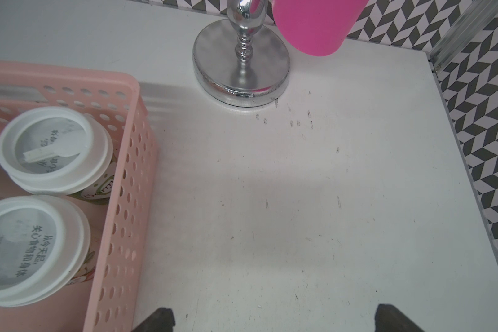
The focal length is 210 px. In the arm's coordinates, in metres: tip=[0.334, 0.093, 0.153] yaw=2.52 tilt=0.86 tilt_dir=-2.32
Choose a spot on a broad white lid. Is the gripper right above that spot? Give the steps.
Broad white lid: at (57, 176)
Where the gripper would land: (245, 298)
Error right in the image ≈ -0.153 m
Error up in the image ≈ 0.082 m
Image right, in the arm's axes = (cos(yaw), sin(yaw)) = (cos(2.52), sin(2.52)) = (-0.813, 0.582)
Image up, in the arm's axes = (-sin(yaw), cos(yaw)) = (-0.582, -0.813)
Move = error right × image right + error up × image up = -0.153 × (-0.813, 0.582) + 0.082 × (-0.582, -0.813) = (0.077, -0.156) m
New position = tip + move = (0.334, 0.093) + (0.077, -0.156) = (0.411, -0.063) m
Length of the move = √(0.077² + (-0.156)²) = 0.174 m
Lined up (within 0.02 m)? 0.174 ≥ 0.02, so no
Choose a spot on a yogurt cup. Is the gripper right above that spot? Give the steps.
Yogurt cup: at (24, 248)
Where the gripper would land: (245, 298)
Error right in the image ≈ -0.168 m
Error up in the image ≈ 0.033 m
Image right, in the arm's axes = (cos(yaw), sin(yaw)) = (cos(2.52), sin(2.52)) = (-0.813, 0.582)
Image up, in the arm's axes = (-sin(yaw), cos(yaw)) = (-0.582, -0.813)
Move = error right × image right + error up × image up = -0.168 × (-0.813, 0.582) + 0.033 × (-0.582, -0.813) = (0.117, -0.125) m
New position = tip + move = (0.334, 0.093) + (0.117, -0.125) = (0.451, -0.032) m
Length of the move = √(0.117² + (-0.125)²) = 0.171 m
Lined up (within 0.02 m)? 0.171 ≥ 0.02, so no
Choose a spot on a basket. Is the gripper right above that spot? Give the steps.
Basket: at (65, 84)
Where the gripper would land: (245, 298)
Error right in the image ≈ -0.173 m
Error up in the image ≈ 0.164 m
Image right, in the arm's axes = (cos(yaw), sin(yaw)) = (cos(2.52), sin(2.52)) = (-0.813, 0.582)
Image up, in the arm's axes = (-sin(yaw), cos(yaw)) = (-0.582, -0.813)
Move = error right × image right + error up × image up = -0.173 × (-0.813, 0.582) + 0.164 × (-0.582, -0.813) = (0.045, -0.234) m
New position = tip + move = (0.334, 0.093) + (0.045, -0.234) = (0.379, -0.141) m
Length of the move = √(0.045² + (-0.234)²) = 0.238 m
Lined up (within 0.02 m)? 0.238 ≥ 0.02, so no
